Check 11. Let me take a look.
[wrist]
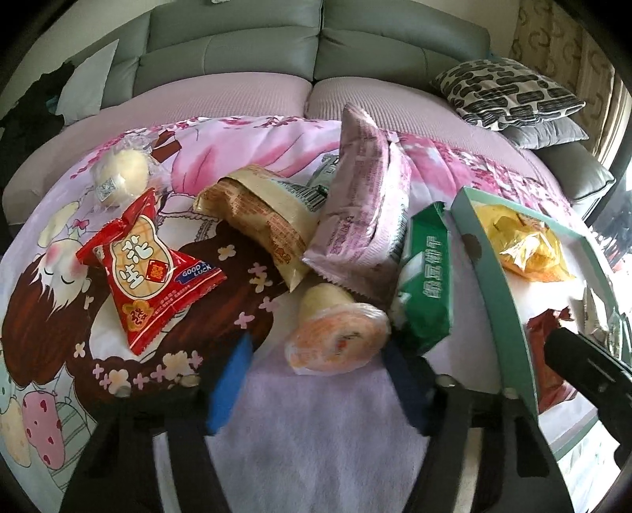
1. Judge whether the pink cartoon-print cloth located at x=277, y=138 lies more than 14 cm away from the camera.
yes
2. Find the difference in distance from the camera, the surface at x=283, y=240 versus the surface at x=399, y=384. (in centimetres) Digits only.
4.0
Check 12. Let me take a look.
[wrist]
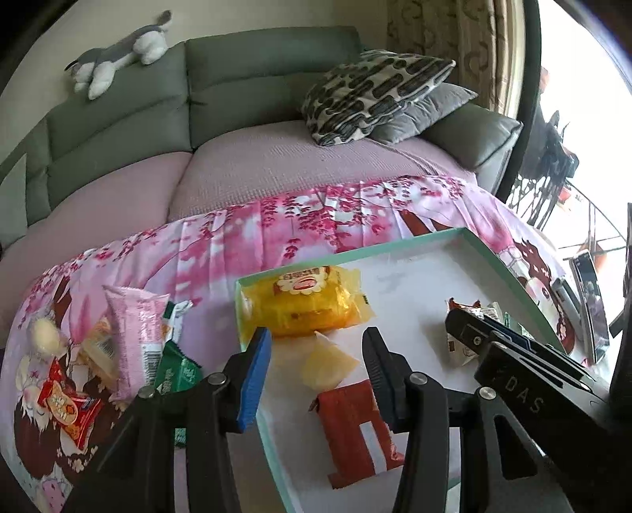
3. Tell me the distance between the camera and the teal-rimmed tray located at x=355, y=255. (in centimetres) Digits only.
24.8
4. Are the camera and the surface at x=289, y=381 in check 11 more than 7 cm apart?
yes
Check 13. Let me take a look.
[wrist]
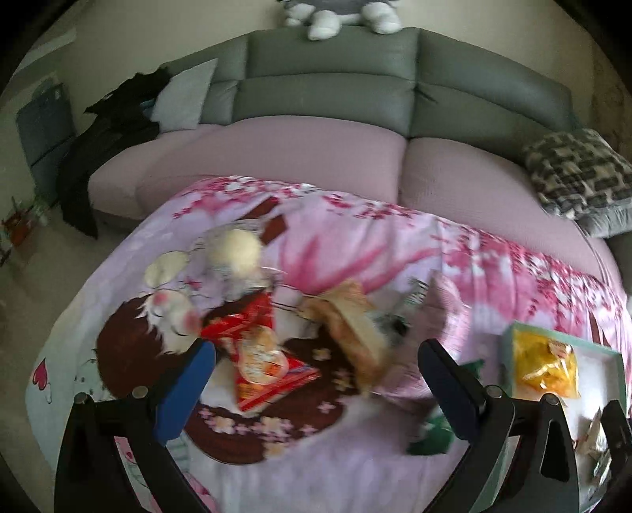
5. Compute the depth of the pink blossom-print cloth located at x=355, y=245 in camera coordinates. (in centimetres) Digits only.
29.3
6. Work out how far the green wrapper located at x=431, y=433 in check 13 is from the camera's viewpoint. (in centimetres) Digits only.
12.4
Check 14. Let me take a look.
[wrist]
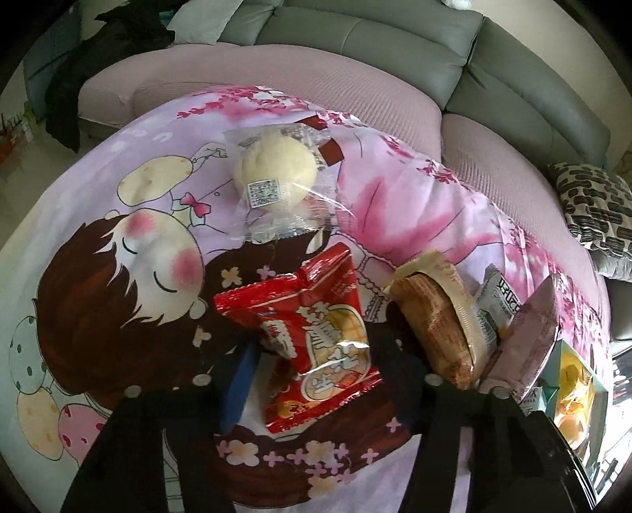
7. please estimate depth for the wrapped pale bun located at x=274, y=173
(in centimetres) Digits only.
13.1
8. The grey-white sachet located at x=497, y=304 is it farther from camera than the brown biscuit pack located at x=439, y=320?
yes
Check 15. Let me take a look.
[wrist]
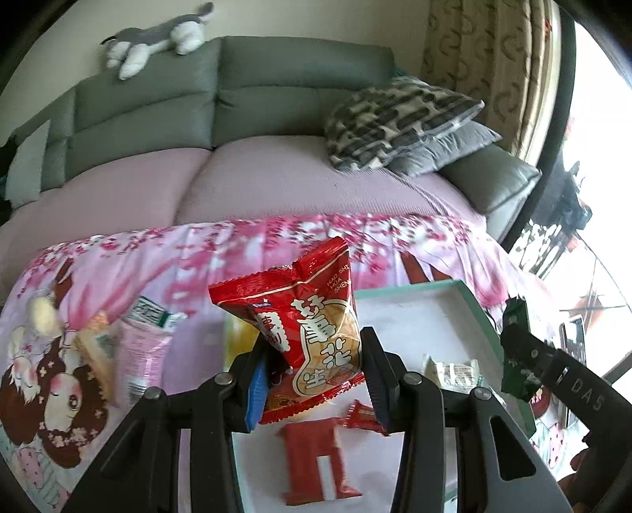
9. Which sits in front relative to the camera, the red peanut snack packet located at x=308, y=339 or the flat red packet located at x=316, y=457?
red peanut snack packet
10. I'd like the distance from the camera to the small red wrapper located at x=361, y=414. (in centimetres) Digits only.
17.8
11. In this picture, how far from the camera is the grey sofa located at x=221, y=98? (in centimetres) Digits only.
70.9
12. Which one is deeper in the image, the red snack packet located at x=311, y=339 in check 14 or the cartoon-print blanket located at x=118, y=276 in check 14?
cartoon-print blanket
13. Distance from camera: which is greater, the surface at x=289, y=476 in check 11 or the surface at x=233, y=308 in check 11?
surface at x=233, y=308 in check 11
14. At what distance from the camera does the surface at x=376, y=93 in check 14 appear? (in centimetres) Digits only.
38.8
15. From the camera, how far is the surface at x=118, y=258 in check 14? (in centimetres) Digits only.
12.3
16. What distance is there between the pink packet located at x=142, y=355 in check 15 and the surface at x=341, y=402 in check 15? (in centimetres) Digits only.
17.8
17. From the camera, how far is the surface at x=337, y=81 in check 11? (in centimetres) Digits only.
57.6
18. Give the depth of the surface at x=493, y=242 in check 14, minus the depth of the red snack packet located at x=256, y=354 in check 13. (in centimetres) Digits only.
4.6
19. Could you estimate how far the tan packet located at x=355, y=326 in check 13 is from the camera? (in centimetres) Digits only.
18.2
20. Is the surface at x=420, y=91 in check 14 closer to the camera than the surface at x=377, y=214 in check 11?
no
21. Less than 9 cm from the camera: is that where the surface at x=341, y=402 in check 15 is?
no
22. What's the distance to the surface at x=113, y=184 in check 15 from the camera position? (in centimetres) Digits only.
47.9
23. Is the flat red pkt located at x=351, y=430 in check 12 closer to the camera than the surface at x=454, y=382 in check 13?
no
